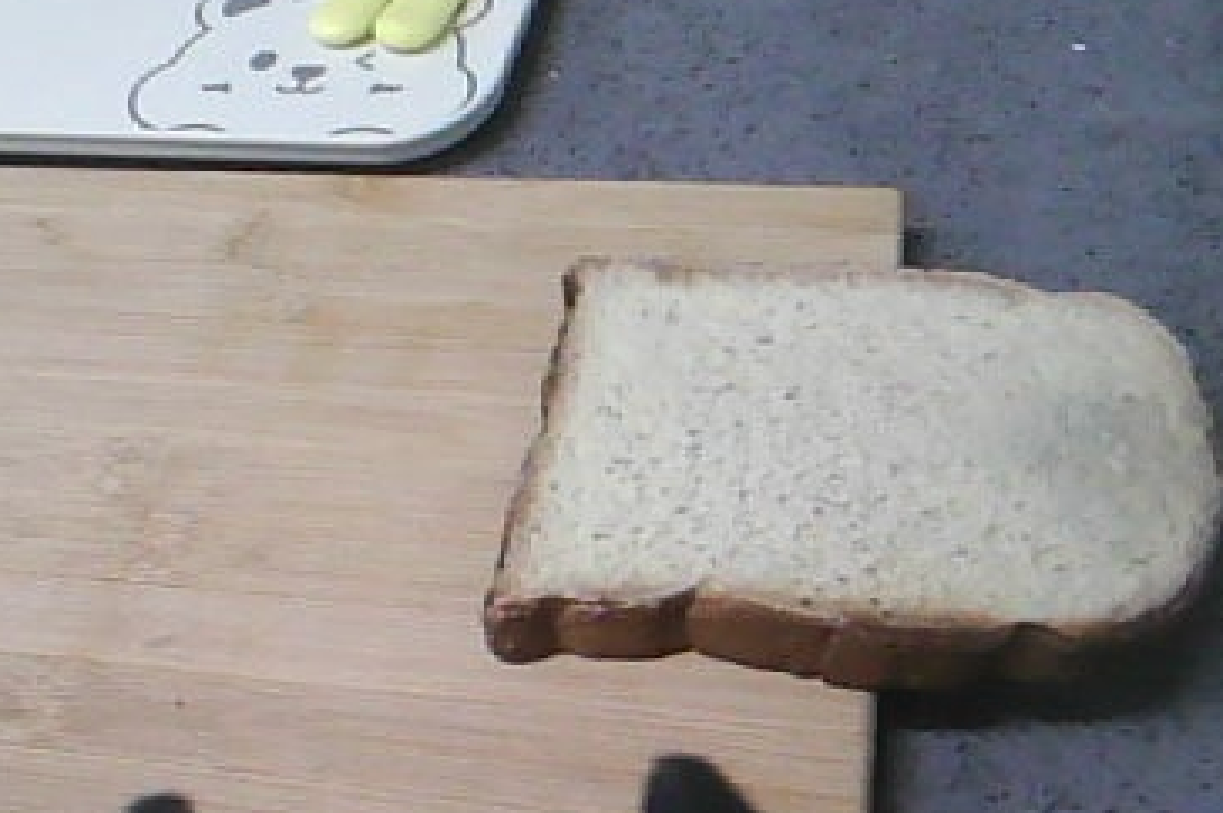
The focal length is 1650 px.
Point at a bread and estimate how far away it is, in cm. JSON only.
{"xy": [902, 478], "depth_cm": 33.5}
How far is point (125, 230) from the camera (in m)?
0.464
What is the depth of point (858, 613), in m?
0.313
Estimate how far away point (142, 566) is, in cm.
37.1
